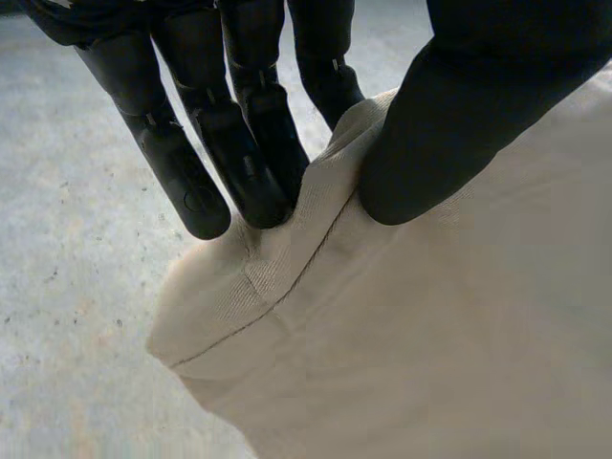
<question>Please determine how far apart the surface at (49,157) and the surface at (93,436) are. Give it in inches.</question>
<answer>21.6 inches</answer>
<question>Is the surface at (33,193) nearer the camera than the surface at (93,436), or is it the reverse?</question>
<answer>the surface at (93,436)</answer>
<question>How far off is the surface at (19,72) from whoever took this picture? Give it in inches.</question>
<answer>35.3 inches</answer>
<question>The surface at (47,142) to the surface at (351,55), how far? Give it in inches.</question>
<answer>31.4 inches</answer>
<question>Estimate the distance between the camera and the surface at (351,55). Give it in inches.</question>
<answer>42.2 inches</answer>
